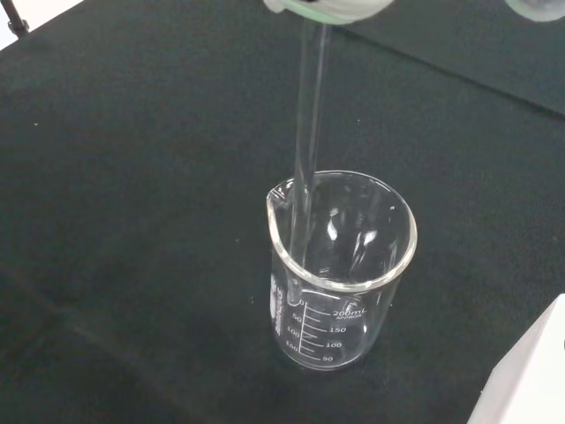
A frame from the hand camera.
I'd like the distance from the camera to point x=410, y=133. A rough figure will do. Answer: Approximately 43 cm.
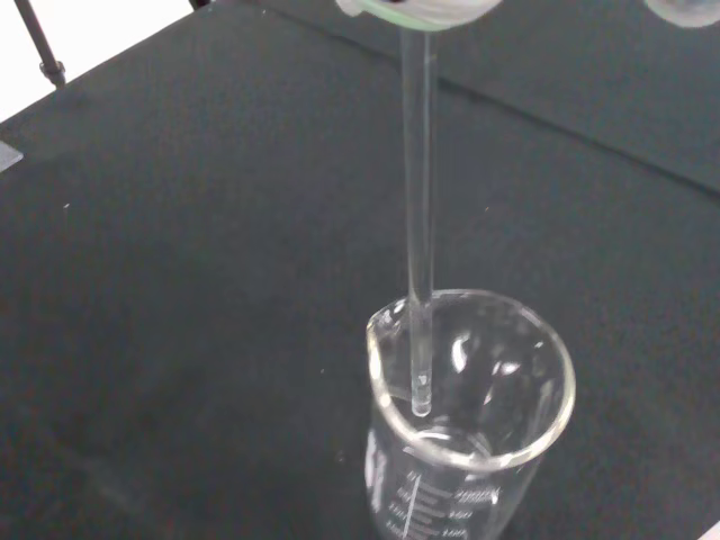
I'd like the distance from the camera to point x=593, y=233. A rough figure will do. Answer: Approximately 41 cm.
